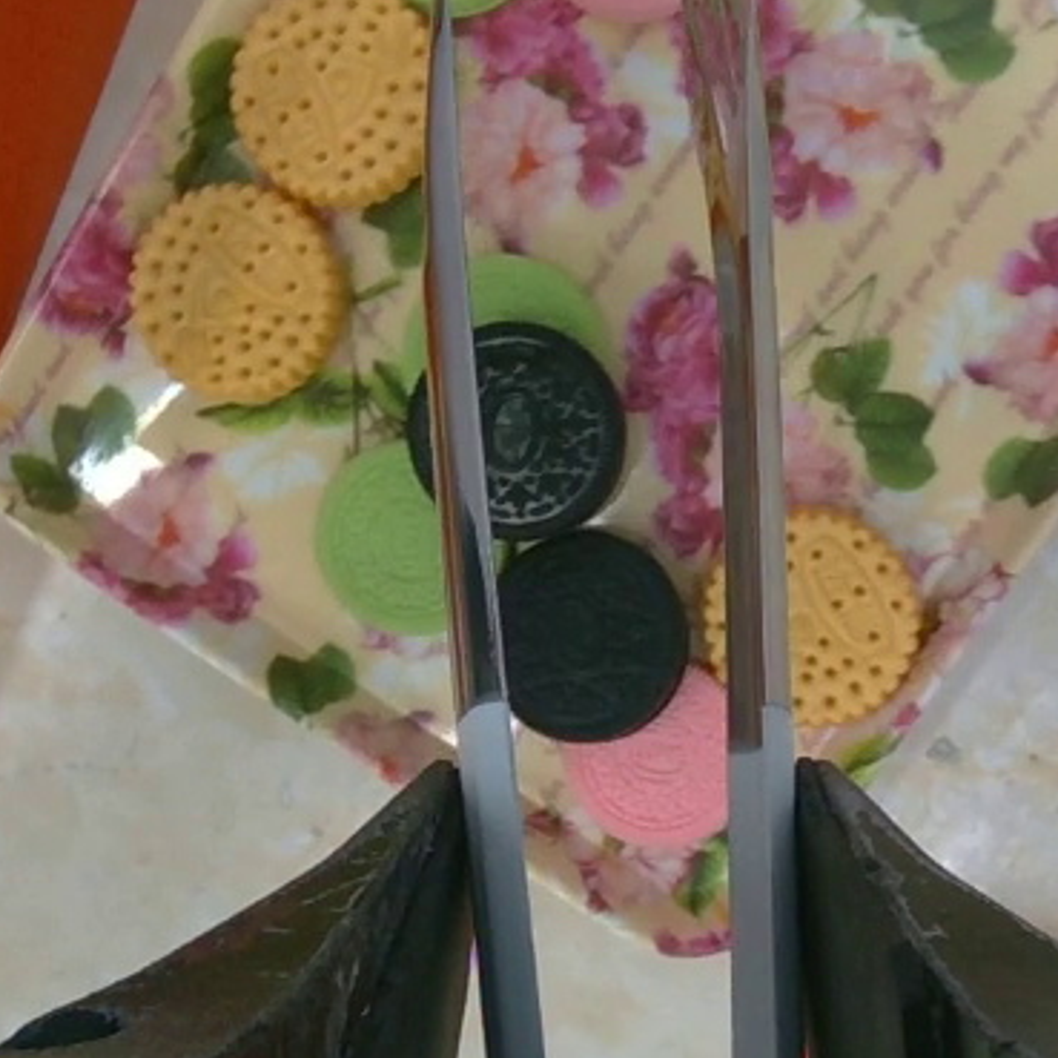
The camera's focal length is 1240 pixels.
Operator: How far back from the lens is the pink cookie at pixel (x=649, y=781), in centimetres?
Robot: 28.5 centimetres
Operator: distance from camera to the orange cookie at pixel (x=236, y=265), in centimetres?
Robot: 27.3 centimetres
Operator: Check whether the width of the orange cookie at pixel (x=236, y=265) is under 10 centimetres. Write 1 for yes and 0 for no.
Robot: 1
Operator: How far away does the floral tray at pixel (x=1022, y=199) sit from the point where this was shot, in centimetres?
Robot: 27.1 centimetres
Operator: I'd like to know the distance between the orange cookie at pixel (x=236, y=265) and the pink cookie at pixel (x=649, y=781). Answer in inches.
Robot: 5.8 inches
